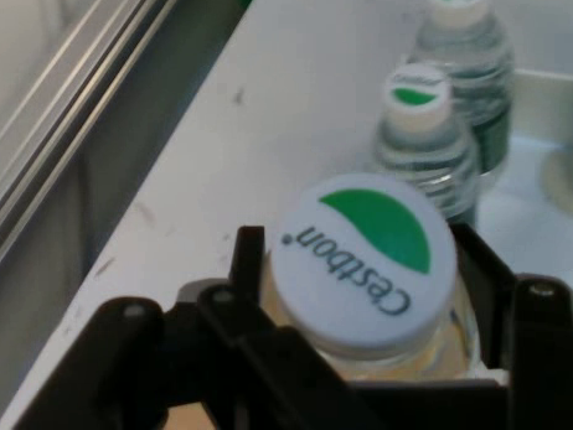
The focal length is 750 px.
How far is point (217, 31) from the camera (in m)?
1.014
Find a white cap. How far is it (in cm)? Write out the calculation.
Location: (392, 293)
Endpoints: (272, 266), (455, 266)
Span in pixels = 455 − 272 = 183 px
Real span ≈ 3.6 cm
Depth = focal length × real span ÷ span in pixels = 750 × 3.6 ÷ 183 = 14.8 cm
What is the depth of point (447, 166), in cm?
39.4
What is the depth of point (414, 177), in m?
0.399
